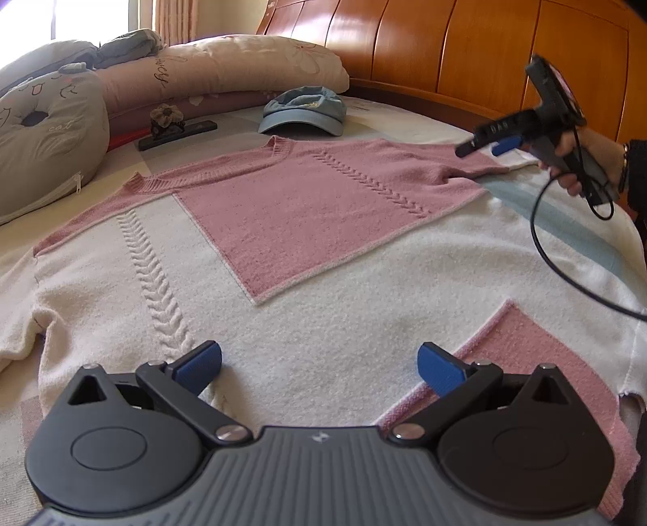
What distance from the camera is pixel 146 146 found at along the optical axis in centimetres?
44.7

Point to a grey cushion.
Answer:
[45, 142]

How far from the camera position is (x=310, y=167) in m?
0.338

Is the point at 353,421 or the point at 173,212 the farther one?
the point at 173,212

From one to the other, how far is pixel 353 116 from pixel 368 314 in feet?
1.904

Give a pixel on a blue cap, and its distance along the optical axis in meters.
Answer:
(305, 111), 0.474 meters

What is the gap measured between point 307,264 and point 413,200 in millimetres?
143

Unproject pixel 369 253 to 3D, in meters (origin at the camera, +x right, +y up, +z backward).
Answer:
(0.035, 0.014, -0.216)

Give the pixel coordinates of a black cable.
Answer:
(565,276)

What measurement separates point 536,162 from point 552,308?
0.465 m

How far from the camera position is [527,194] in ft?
1.122

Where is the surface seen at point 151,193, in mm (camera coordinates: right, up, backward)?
(-189, 89, -290)

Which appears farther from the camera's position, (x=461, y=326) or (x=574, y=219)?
(x=574, y=219)

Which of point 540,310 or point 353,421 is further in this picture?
point 540,310

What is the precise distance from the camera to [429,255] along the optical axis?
21.5 cm

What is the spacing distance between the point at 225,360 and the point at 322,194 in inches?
7.54

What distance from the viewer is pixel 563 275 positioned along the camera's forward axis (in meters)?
0.206

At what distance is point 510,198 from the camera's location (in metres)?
0.325

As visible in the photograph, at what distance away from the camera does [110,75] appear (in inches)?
16.60

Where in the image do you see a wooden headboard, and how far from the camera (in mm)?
[465,53], 571 mm

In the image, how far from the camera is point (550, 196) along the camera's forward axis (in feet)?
1.147
